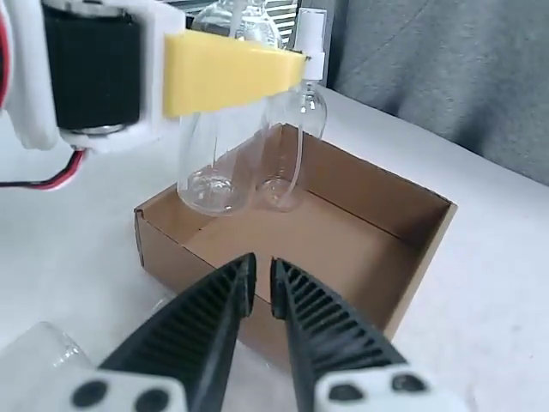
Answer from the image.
Find the depth of pixel 493,153. Round it. Say it as you would aloud.
Forty-four centimetres
What's the additional depth of pixel 80,185 compared with pixel 133,25? Round it. Say it as you would aloud.
Twenty-one centimetres
Looking at this photo, what's the depth of pixel 235,296? Round it. Say it as you would aloud.
Eleven centimetres
I'd like the distance from the camera to pixel 503,257. Round it. Say it as you would aloud.
Thirty-two centimetres
quick check: pixel 417,326 or pixel 531,183 closer to cam?
Pixel 417,326
What's the straight distance from pixel 503,257 over to pixel 80,185? Round it. Say it as you would aloud.
Thirty-four centimetres
